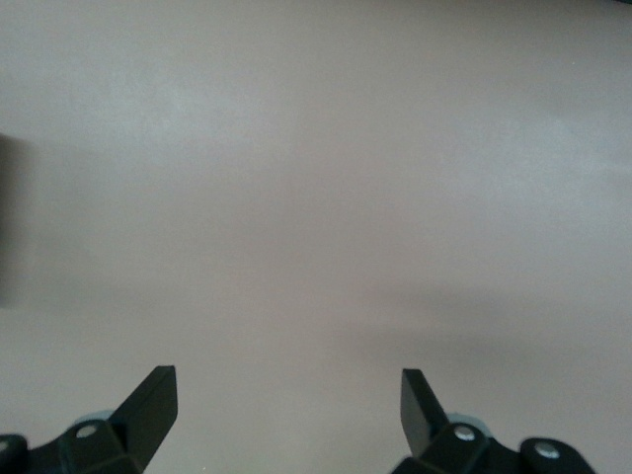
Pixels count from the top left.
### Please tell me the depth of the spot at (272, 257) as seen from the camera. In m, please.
Roughly 0.564 m from the viewpoint.

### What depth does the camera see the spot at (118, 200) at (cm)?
55.3 cm, roughly.

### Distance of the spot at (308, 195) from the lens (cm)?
Maybe 55.1 cm.

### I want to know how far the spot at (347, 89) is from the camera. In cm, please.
Around 53.1 cm.

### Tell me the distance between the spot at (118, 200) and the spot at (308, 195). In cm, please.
Estimated: 27.8 cm.

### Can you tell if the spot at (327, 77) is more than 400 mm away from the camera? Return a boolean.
True

